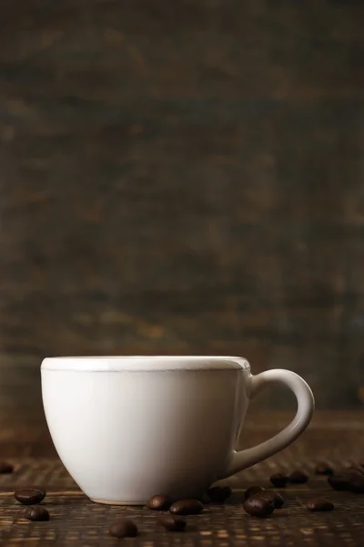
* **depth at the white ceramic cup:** 48.7 cm.
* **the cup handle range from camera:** 51.8 cm.
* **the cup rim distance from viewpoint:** 48.5 cm.
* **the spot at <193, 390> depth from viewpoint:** 48.9 cm.
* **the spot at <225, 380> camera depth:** 49.6 cm.
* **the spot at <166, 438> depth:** 48.8 cm.
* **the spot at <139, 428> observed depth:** 48.7 cm.
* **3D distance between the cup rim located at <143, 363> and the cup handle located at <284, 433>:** 7.5 cm.
